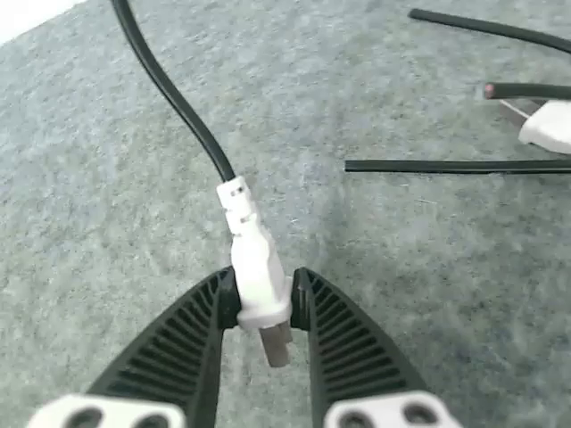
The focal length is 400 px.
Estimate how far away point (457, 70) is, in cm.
17.8
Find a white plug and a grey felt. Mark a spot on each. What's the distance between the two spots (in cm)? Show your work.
White plug: pixel (262, 283), depth ≈ 11.9 cm
Grey felt: pixel (304, 86), depth ≈ 20.5 cm
Offset across the image ≈ 8.7 cm
Depth offset = 20.5 - 11.9 = 8.6 cm
Total distance = √(offset across the image² + depth offset²) = √(8.7² + 8.6²) = 12.2 cm
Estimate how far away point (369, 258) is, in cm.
15.4
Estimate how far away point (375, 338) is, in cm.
9.6
